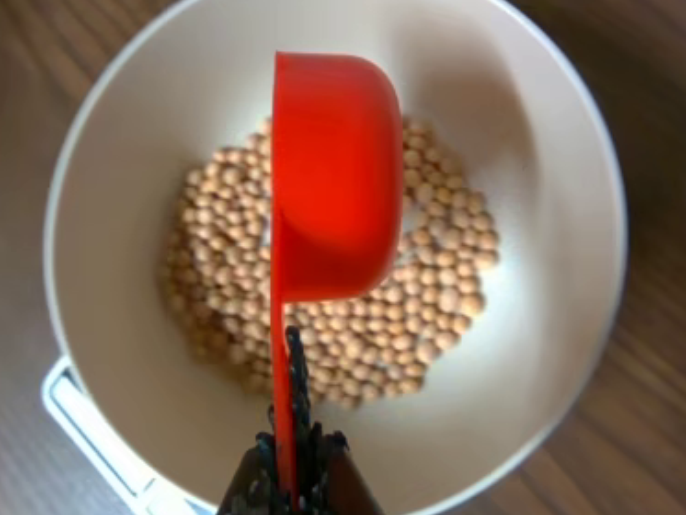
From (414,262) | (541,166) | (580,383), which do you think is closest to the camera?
(580,383)

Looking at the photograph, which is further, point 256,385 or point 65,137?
point 65,137

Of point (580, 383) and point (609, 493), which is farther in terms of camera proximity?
point (609, 493)

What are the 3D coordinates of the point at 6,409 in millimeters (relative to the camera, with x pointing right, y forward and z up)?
(-174, 289, -78)

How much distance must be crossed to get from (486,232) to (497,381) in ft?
0.185

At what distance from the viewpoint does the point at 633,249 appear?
254 mm

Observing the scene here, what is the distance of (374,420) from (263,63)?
13.4 cm

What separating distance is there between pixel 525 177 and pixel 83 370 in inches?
6.02

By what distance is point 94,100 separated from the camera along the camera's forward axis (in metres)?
0.185

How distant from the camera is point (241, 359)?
22.7 cm

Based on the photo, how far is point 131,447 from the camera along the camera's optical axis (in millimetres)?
170

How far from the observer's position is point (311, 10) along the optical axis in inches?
7.72

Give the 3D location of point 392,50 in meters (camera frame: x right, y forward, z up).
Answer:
(0.016, 0.203, 0.068)

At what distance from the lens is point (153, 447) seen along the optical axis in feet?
0.572

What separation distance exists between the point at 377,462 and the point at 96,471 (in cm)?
16.3

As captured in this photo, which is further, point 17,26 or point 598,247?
point 17,26

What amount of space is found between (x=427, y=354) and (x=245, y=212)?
87mm

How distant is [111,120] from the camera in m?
0.192

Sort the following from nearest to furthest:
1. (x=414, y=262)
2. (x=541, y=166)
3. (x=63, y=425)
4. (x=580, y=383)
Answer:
(x=580, y=383) < (x=541, y=166) < (x=414, y=262) < (x=63, y=425)

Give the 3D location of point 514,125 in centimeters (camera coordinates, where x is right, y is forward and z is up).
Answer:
(5.2, 19.2, 4.0)

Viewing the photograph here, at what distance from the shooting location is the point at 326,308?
22.4 cm

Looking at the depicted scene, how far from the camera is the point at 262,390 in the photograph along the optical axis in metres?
0.224

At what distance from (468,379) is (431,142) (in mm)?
87
